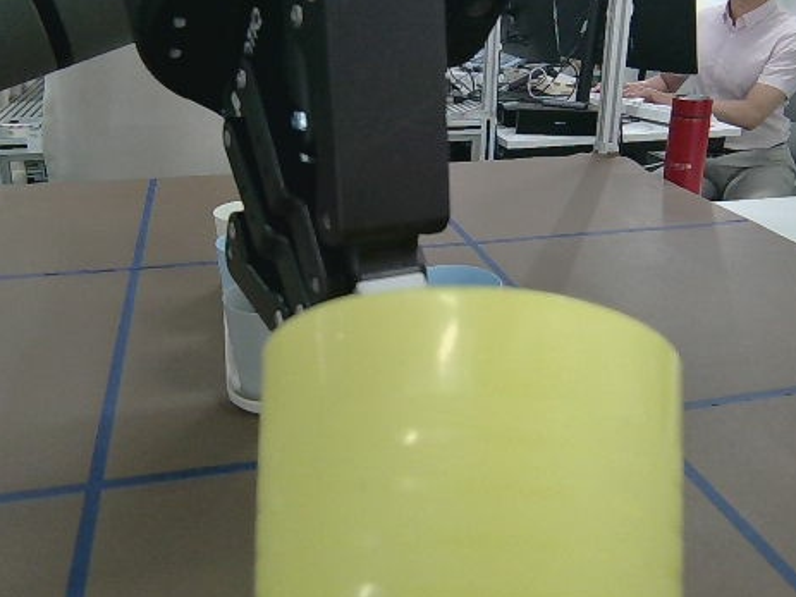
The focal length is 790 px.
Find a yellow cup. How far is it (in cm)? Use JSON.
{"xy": [468, 482], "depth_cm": 11.7}
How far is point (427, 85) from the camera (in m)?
0.198
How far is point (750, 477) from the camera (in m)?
0.546
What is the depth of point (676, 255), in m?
0.952
